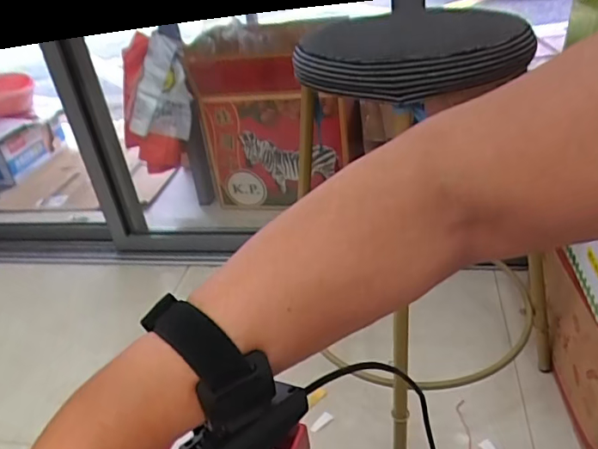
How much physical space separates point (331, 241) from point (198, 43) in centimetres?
147.1

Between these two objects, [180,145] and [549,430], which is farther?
[180,145]

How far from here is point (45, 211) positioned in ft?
5.688

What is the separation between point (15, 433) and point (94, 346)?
24.3 centimetres

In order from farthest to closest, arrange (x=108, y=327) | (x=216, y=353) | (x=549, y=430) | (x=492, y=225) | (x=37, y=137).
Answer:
1. (x=37, y=137)
2. (x=108, y=327)
3. (x=549, y=430)
4. (x=492, y=225)
5. (x=216, y=353)

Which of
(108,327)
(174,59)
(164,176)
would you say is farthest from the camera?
(164,176)

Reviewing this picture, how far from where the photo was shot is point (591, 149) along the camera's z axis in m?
0.221

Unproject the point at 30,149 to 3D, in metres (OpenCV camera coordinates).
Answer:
(-1.068, -0.299, 2.056)

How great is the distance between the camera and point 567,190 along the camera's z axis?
0.230m

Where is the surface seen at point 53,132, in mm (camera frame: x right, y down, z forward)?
(-1060, -399, 2233)

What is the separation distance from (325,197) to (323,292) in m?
0.050

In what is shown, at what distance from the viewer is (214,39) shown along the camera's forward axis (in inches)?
61.77

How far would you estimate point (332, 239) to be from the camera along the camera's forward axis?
0.260 m

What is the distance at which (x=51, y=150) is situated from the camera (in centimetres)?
215.5

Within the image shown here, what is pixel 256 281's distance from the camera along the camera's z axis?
24.9 cm

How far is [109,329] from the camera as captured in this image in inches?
49.48

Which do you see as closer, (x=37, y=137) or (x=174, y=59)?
(x=174, y=59)

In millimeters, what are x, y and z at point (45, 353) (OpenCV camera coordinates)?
(-566, 288, 1153)

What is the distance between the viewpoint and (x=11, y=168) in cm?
202.2

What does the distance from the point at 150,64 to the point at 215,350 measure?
4.453 feet

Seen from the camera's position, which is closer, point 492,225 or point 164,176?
point 492,225

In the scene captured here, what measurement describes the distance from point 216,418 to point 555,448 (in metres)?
0.832

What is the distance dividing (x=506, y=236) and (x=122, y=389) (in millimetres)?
201
